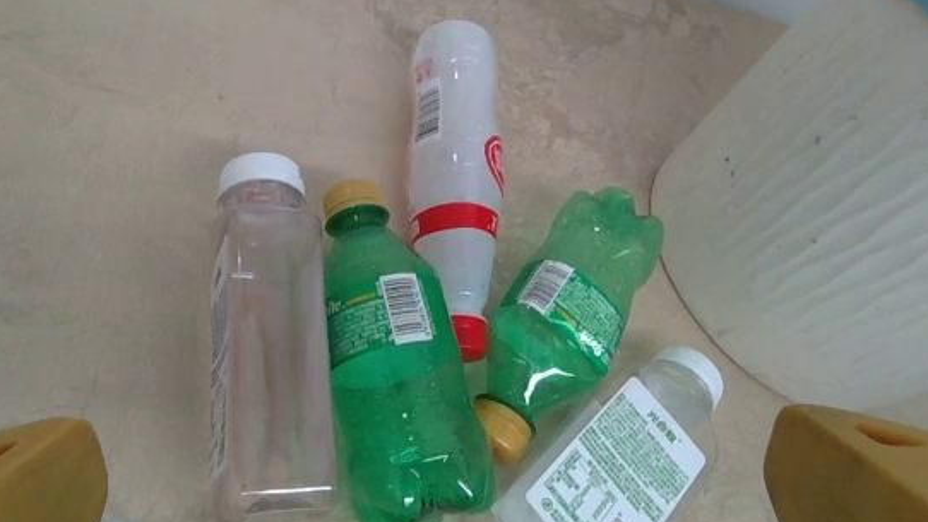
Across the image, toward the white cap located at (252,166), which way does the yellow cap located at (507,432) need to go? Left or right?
left
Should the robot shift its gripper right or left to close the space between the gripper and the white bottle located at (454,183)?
right
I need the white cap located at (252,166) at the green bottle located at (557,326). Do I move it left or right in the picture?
right
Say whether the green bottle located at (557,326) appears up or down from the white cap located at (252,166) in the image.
down
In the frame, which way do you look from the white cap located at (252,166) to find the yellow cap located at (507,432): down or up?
down
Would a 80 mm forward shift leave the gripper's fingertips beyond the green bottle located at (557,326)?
no
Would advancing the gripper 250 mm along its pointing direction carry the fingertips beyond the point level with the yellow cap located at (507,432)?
yes
